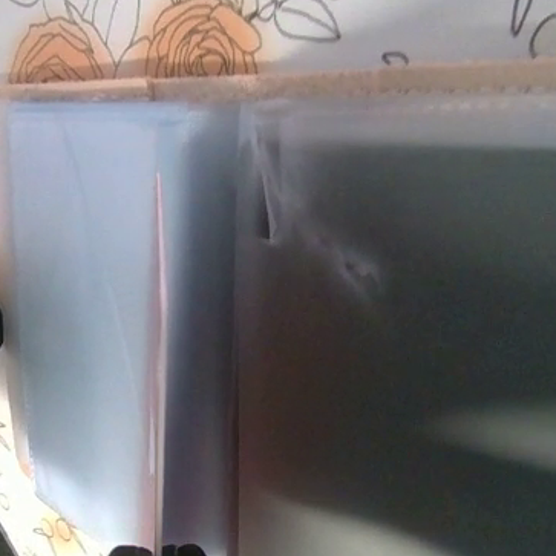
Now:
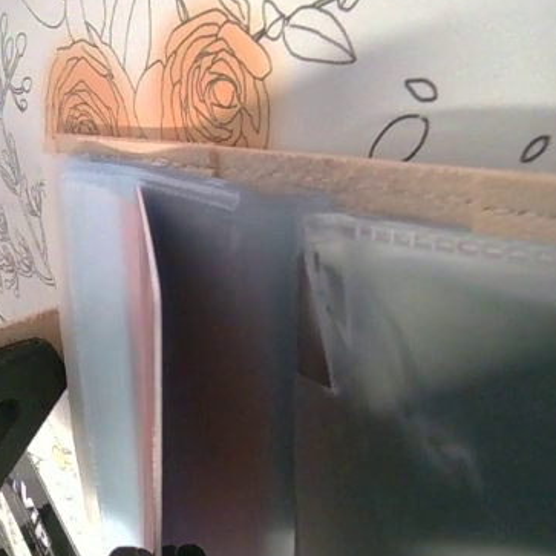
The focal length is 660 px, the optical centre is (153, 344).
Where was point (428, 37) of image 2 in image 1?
[403, 20]
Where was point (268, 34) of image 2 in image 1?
[260, 16]
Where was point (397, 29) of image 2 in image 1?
[377, 14]
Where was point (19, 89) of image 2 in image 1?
out of view
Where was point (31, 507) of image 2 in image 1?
out of view
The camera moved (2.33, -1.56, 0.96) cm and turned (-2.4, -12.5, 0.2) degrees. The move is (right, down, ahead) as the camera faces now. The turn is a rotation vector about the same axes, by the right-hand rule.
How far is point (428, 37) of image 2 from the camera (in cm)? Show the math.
Match in image 1: (403, 20)
Lens distortion: small
Corrected for the turn = (403, 20) rotated by (2.4, 12.5, -0.2) degrees = (593, -58)
Parallax in x = 593 − 428 = 165 px
Pixels from centre = 593 − 153 = 440 px
Depth = (focal length × move right − pixels from centre × move ahead) / parallax = (660 × 2.33 − 440 × 0.96) / 165 = (1537.8 − 422.4) / 165 = 1115.4 / 165 = 6.8 cm
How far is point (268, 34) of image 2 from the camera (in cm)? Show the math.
Match in image 1: (260, 16)
Lens distortion: small
Corrected for the turn = (260, 16) rotated by (2.4, 12.5, -0.2) degrees = (419, -42)
Parallax in x = 419 − 268 = 151 px
Pixels from centre = 419 − 153 = 266 px
Depth = (focal length × move right − pixels from centre × move ahead) / parallax = (660 × 2.33 − 266 × 0.96) / 151 = (1537.8 − 255.36) / 151 = 1282.44 / 151 = 8.5 cm
